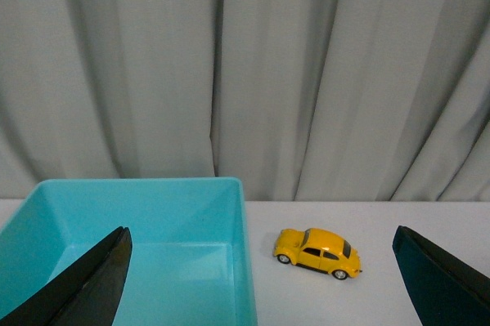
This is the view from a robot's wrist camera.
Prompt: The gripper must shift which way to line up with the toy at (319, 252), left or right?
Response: Right.

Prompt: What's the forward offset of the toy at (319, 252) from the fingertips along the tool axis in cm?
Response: 20.6 centimetres.

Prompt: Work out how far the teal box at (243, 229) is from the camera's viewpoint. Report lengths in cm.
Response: 32.1 centimetres.

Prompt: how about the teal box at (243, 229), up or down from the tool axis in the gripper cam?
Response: Down.

